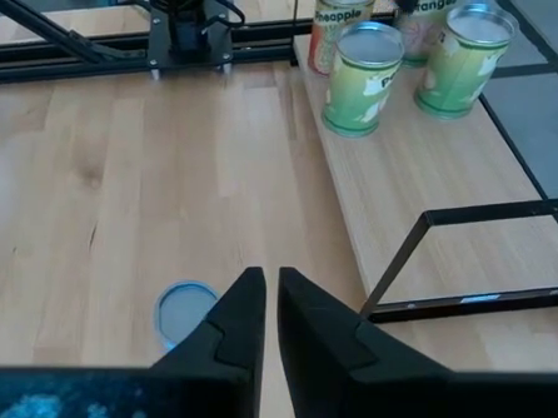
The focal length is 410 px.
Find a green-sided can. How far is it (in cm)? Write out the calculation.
Location: (479, 30)
Endpoints: (436, 46), (491, 74)
Apparent span = √((491 - 436)² + (74 - 46)²) = 62 px
True span ≈ 6.5 cm
Depth = focal length · true span / apparent span = 410 · 6.5 / 62 = 43.0 cm
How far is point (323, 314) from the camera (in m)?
0.078
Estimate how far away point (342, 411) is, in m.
0.064
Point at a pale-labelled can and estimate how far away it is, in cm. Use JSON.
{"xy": [421, 24], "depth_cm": 48.1}
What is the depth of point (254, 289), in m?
0.090
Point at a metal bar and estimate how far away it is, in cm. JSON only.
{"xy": [532, 208], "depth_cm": 24.2}
